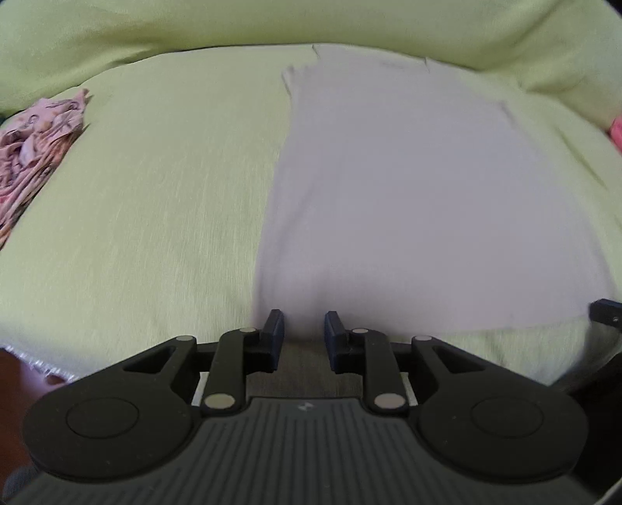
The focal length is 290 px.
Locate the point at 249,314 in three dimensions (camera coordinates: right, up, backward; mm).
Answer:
(-34, -40, -171)

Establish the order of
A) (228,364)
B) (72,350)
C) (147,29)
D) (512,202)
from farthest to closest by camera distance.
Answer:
1. (147,29)
2. (512,202)
3. (72,350)
4. (228,364)

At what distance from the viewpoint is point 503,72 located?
477 mm

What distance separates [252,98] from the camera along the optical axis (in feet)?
1.065

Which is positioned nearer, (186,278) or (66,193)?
(186,278)

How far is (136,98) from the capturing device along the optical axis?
0.356 metres

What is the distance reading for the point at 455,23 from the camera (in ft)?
1.306

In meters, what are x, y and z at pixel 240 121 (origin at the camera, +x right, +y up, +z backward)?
(-0.073, 0.141, -0.294)

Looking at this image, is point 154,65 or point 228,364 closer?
point 228,364

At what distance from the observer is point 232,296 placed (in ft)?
0.583

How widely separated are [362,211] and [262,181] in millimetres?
86

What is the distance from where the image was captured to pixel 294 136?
0.862 feet

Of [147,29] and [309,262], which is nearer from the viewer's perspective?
[309,262]

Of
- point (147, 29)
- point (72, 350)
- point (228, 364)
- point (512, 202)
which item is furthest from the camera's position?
point (147, 29)

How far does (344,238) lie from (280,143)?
12.6 centimetres

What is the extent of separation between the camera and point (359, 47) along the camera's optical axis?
0.467 meters

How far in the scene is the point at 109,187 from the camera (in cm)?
24.0

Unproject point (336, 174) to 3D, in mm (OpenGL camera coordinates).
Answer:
(25, 60, -231)

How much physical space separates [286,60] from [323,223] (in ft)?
1.187

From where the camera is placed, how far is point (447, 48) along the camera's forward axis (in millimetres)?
451

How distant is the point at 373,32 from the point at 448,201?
1.464 feet

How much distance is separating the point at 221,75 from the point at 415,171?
0.333 metres

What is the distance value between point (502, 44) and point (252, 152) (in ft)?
2.061
